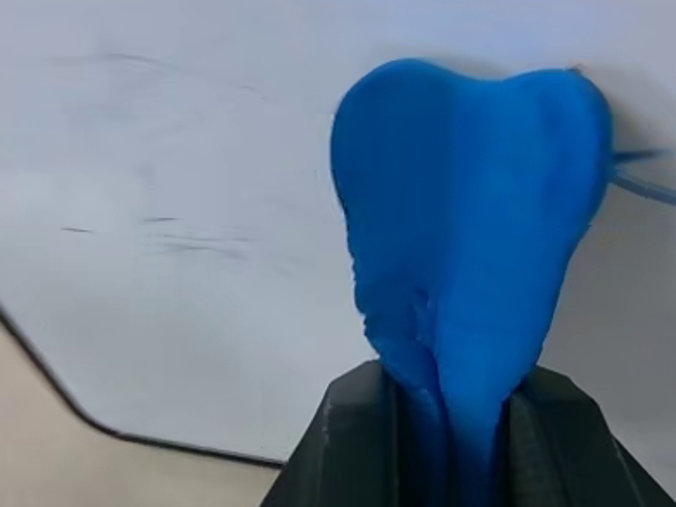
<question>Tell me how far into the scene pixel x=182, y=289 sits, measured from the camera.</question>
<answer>Approximately 14.4 centimeters.</answer>
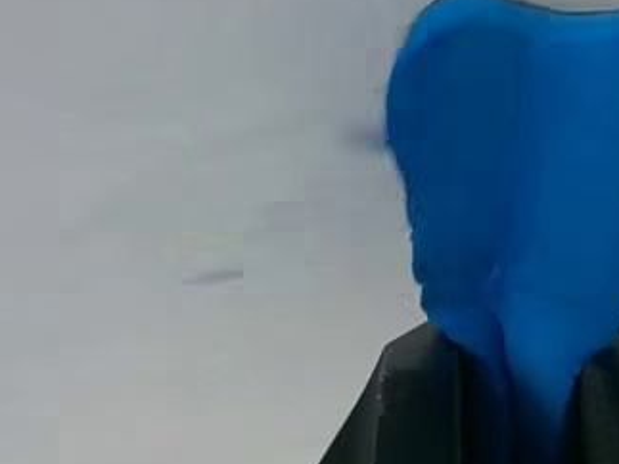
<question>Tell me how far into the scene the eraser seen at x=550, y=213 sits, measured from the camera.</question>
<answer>Approximately 8.0 centimeters.</answer>
